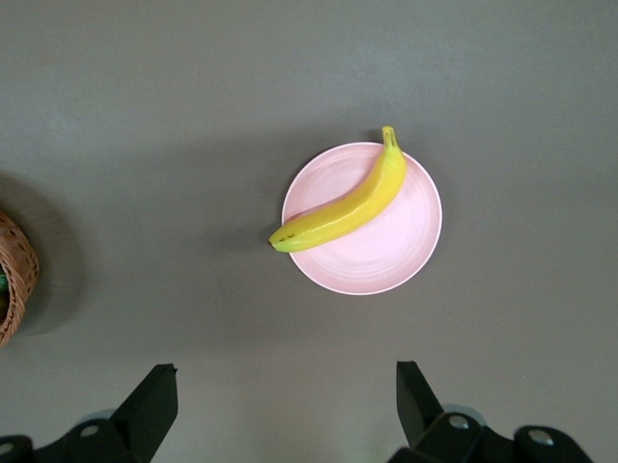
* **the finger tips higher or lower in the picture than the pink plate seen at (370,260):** Lower.
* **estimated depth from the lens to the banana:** 44 centimeters.
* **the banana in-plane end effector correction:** 5 centimeters to the right, 5 centimeters up.
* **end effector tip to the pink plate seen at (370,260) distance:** 34 centimeters.
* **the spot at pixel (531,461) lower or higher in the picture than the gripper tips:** Lower.
